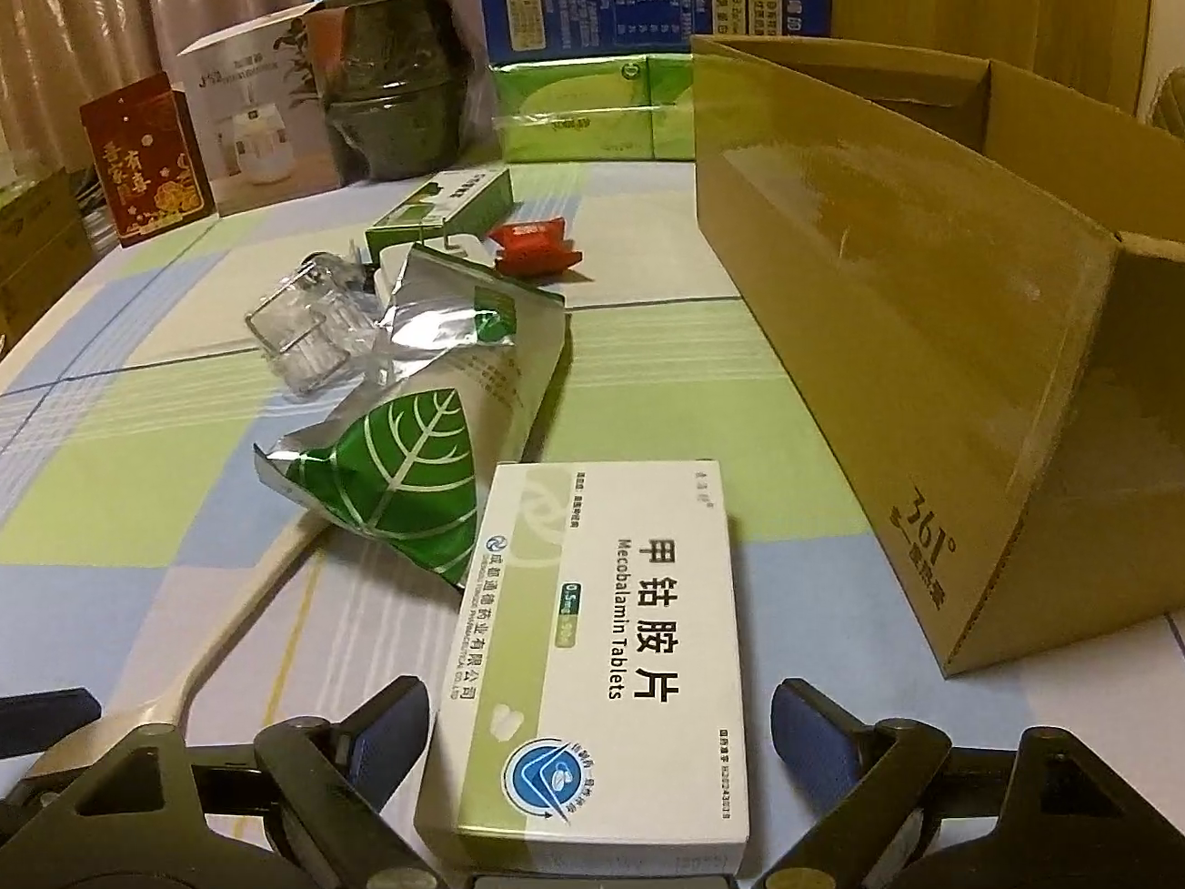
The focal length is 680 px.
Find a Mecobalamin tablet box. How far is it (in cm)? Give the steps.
Location: (603, 652)
Endpoints: (448, 668), (739, 668)
Apparent size = 739 − 448 = 291 px
Real size ≈ 6.6 cm
Distance = focal length × real size ÷ apparent size = 680 × 6.6 ÷ 291 = 15.4 cm
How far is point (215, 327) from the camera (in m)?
0.373
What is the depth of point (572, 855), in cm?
11.7
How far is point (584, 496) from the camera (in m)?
0.198
